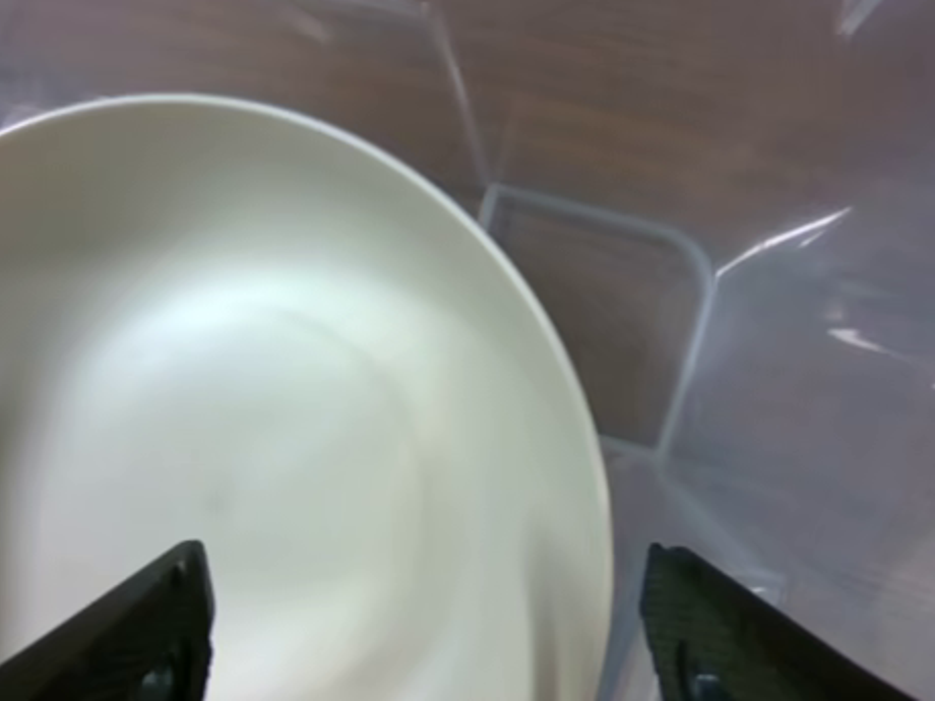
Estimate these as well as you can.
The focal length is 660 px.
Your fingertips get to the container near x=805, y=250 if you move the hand 110 millimetres right, 10 millimetres up and 123 millimetres forward.
